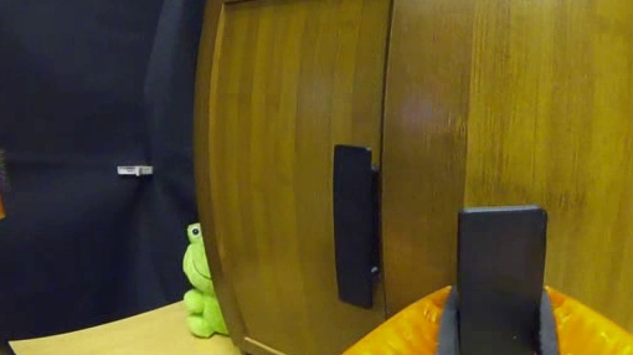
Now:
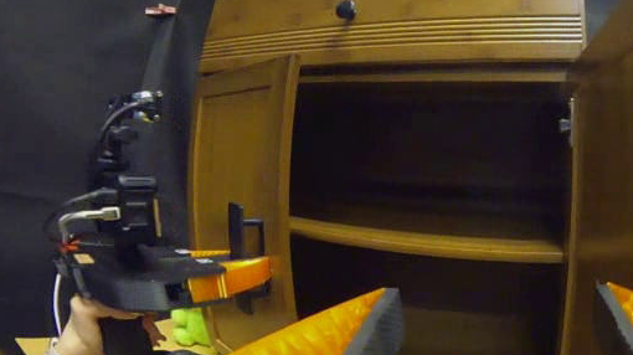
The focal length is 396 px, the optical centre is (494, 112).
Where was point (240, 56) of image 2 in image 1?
out of view
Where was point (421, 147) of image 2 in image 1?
hidden
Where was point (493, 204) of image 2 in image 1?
hidden
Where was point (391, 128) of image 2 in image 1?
hidden
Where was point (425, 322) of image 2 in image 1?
hidden
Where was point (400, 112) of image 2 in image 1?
hidden
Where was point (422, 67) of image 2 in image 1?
out of view
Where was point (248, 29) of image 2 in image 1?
out of view
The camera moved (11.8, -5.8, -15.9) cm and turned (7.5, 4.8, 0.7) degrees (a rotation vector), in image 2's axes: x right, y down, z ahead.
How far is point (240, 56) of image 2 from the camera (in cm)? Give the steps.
Same point in image 1: out of view, so can't triangulate
Estimated depth ≈ 48.6 cm
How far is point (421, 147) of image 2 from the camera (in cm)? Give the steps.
Same point in image 1: hidden, so can't triangulate
Estimated depth ≈ 78.3 cm
